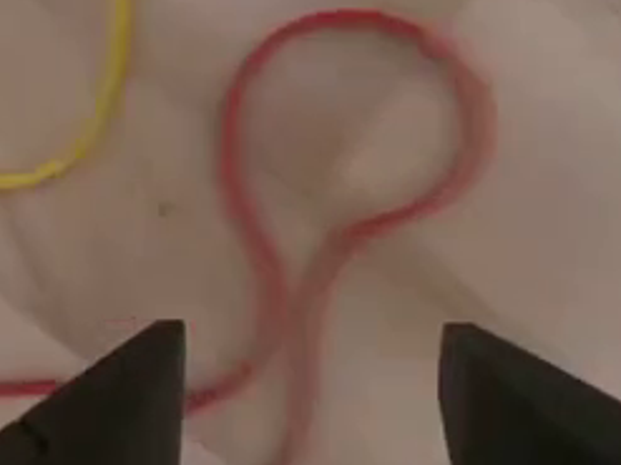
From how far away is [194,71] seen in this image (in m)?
0.128

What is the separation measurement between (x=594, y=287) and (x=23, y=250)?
0.094 m

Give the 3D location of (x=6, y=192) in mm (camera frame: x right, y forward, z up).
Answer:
(-52, 135, 7)

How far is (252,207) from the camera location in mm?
133

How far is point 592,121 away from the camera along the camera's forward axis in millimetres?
126

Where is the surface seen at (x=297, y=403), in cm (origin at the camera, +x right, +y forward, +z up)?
(-0.2, 14.0, -2.9)

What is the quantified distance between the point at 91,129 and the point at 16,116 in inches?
0.52

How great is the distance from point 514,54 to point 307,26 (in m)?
0.031

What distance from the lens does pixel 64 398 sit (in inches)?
3.08

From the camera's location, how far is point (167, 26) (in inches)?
5.00

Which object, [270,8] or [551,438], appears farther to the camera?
[270,8]

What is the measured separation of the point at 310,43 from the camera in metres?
0.126

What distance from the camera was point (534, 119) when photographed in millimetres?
127

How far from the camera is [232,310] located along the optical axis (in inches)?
5.40

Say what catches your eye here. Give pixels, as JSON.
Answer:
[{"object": "red band", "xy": [307, 235]}]

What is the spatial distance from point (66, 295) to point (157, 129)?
0.033m

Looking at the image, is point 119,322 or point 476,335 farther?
point 119,322
